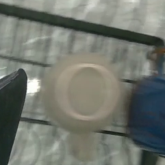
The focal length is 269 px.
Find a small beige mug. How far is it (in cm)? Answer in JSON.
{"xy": [82, 96], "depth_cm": 18.5}
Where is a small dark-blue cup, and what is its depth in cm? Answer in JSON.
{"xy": [155, 113], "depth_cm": 19.6}
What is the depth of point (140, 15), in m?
0.48
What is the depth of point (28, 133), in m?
0.40
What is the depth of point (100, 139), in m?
0.42
